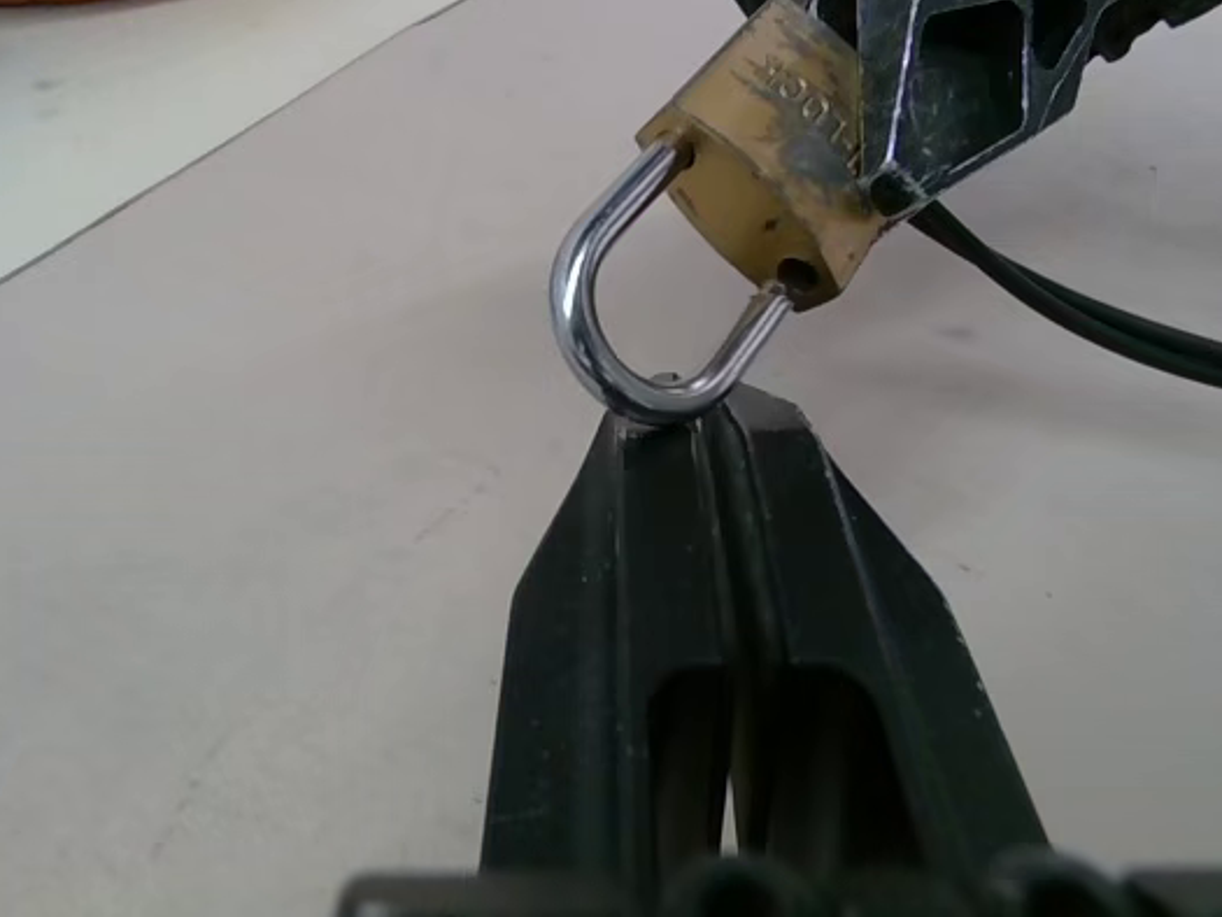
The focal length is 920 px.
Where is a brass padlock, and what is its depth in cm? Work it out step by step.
Location: (764, 124)
Endpoints: (704, 70), (875, 238)
Size in the image = √((875 - 704)² + (238 - 70)²) = 240 px
True size ≈ 2.2 cm
Distance = focal length × true size / size in the image = 920 × 2.2 / 240 = 8.4 cm
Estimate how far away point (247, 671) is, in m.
0.17
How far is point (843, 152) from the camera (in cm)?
8.6
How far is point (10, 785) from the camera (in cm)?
15.6
